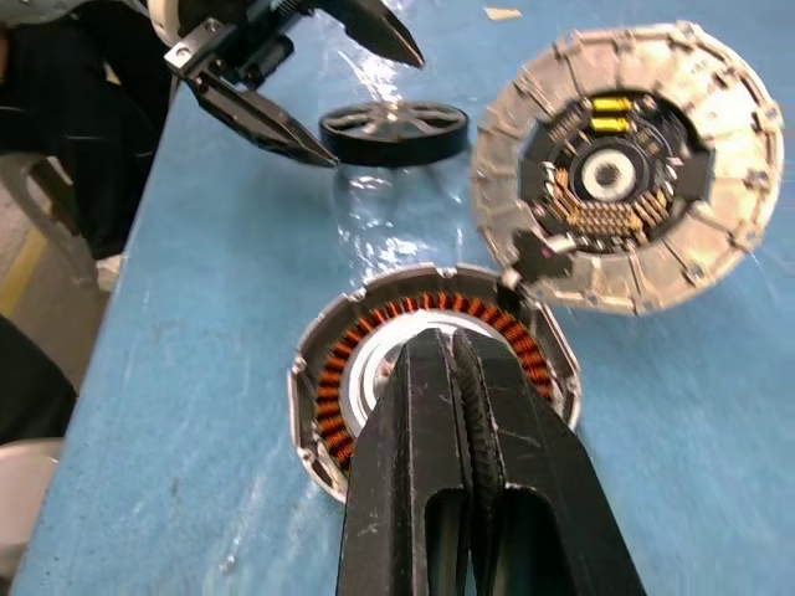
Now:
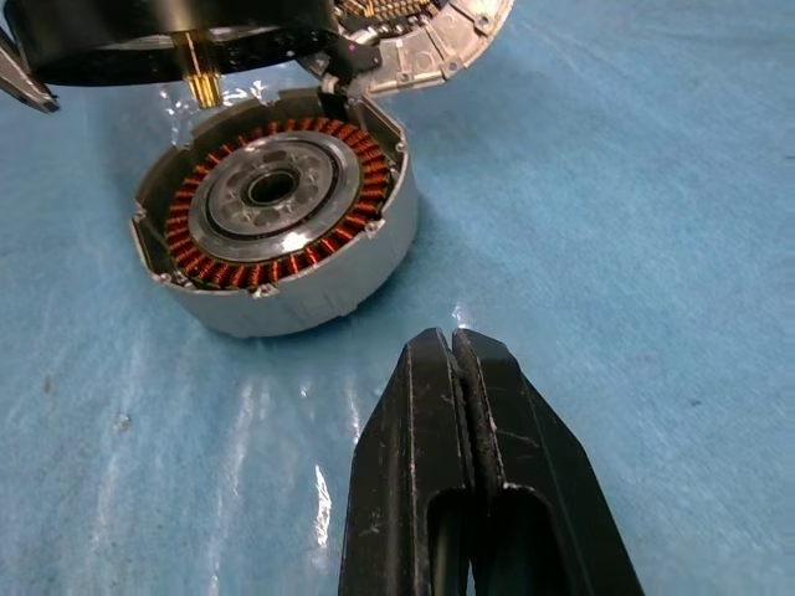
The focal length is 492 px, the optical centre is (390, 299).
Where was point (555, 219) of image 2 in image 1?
[724, 499]
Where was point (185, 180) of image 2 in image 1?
[346, 332]
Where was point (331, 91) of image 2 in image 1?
[510, 286]
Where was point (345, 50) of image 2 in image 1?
[537, 251]
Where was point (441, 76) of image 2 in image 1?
[632, 308]
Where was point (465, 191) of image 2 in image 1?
[623, 423]
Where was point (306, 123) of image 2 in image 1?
[474, 305]
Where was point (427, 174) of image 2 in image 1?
[585, 385]
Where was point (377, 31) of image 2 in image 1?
[575, 241]
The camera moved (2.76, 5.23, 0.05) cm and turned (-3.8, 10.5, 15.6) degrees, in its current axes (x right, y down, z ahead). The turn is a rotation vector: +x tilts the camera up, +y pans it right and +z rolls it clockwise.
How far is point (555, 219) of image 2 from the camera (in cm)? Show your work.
Match in image 1: (724, 499)
Lens distortion: small
Without the rotation = (724, 499) rotated by (3.8, -10.5, -15.6) degrees = (633, 371)
Disparity in y = 371 - 219 = 152 px
Pixels from centre = 371 - 299 = 72 px
Depth = (focal length * move down - pixels from centre * move ahead) / disparity = (492 * 5.23 - 72 * 0.05) / 152 = (2573.16 - 3.6) / 152 = 2569.56 / 152 = 16.9 cm
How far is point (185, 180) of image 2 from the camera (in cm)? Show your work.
Match in image 1: (346, 332)
Lens distortion: small
Without the rotation = (346, 332) rotated by (3.8, -10.5, -15.6) degrees = (260, 324)
Disparity in y = 324 - 180 = 144 px
Pixels from centre = 324 - 299 = 25 px
Depth = (focal length * move down - pixels from centre * move ahead) / disparity = (492 * 5.23 - 25 * 0.05) / 144 = (2573.16 - 1.25) / 144 = 2571.91 / 144 = 17.9 cm
